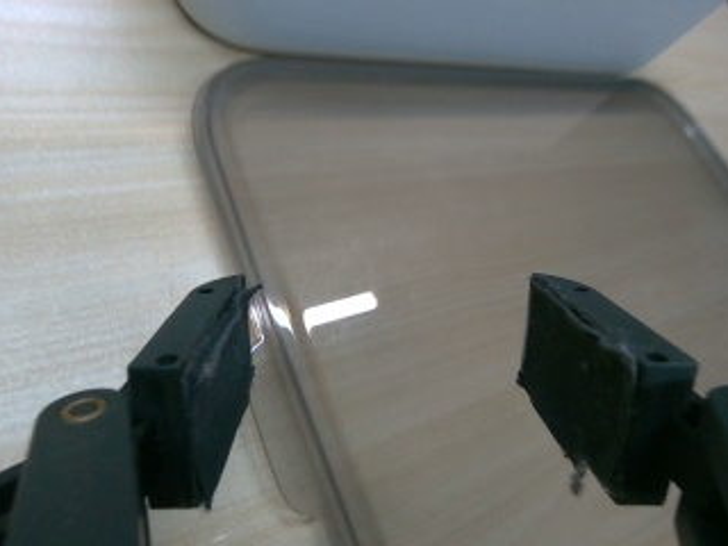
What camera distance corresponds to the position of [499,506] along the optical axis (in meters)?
0.142

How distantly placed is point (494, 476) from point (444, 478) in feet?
0.058

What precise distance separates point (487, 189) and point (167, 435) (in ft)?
0.564

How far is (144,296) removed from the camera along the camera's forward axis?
124 millimetres

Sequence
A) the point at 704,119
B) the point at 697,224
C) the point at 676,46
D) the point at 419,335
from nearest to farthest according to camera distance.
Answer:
the point at 419,335 → the point at 697,224 → the point at 704,119 → the point at 676,46

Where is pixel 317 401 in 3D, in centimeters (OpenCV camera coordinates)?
(-1.3, 3.4, 13.2)

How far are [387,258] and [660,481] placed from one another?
0.350ft

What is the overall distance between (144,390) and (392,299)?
0.104 m

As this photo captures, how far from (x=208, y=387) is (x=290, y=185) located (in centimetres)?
10.3

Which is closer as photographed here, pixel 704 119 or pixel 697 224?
pixel 697 224

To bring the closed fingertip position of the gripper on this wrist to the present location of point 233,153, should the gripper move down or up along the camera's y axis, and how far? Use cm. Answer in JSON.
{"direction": "up", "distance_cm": 4.6}

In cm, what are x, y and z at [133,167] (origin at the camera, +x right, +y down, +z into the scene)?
(-6.6, -3.0, 13.9)

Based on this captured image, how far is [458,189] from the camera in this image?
0.650 feet

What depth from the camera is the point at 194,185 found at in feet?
0.477

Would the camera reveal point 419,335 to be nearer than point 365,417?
No

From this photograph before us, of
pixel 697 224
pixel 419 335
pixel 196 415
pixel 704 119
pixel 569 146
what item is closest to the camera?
pixel 196 415

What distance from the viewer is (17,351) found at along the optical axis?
106 mm

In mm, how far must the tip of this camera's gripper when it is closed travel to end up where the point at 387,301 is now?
44

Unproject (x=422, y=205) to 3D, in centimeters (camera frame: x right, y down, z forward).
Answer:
(2.1, -2.5, 18.4)

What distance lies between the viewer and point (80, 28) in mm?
153

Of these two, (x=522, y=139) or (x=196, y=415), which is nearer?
(x=196, y=415)

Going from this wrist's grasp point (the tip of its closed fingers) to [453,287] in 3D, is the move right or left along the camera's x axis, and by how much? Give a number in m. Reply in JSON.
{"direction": "right", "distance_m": 0.025}

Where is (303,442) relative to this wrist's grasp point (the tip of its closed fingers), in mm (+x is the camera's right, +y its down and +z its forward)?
(-22, 36, 12)

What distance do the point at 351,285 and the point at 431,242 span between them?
39 millimetres

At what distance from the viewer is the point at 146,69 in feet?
0.516

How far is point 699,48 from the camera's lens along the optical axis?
0.422m

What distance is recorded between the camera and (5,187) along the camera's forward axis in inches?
4.76
